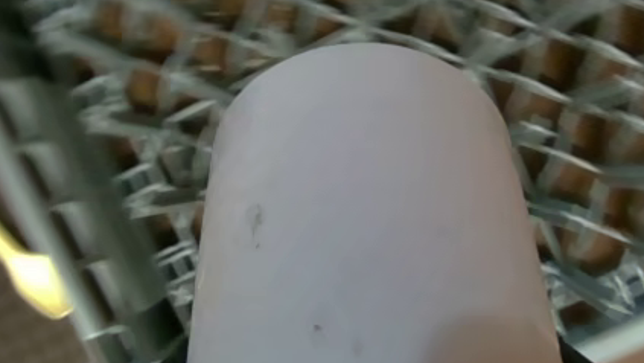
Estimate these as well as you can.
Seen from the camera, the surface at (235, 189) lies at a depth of 9.1 cm.
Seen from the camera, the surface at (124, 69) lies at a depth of 36.0 cm.
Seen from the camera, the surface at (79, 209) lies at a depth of 31.2 cm.
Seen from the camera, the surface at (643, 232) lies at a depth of 32.6 cm.
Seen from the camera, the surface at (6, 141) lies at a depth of 28.4 cm.
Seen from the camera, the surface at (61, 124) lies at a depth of 33.4 cm.
